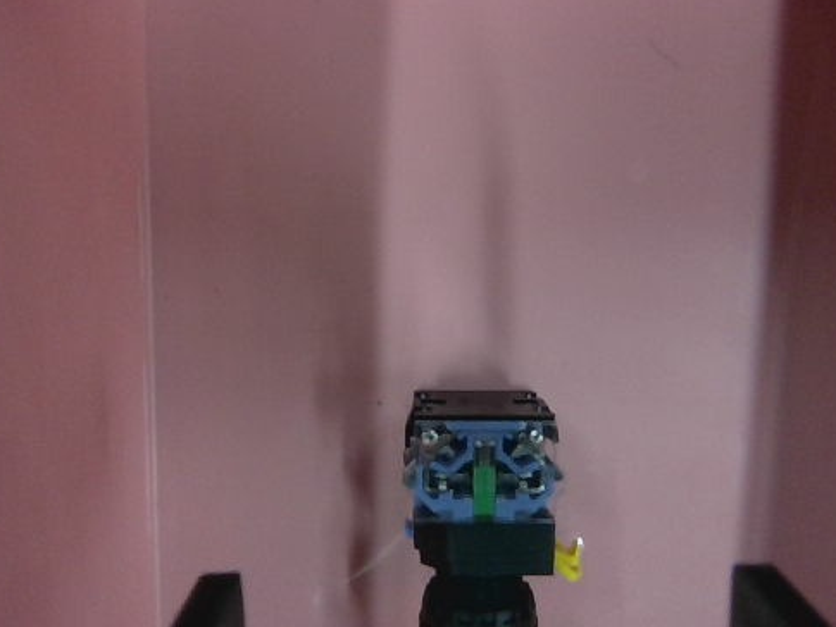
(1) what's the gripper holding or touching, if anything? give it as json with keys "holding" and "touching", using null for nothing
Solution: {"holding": null, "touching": null}
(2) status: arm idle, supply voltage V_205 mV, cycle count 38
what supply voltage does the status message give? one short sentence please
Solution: the supply voltage is V_205 mV.
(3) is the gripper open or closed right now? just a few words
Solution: looks wide open
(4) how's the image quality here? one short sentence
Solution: it's a bit soft and grainy with a pinkish tint, and the dark tips at the bottom corners are blurry.
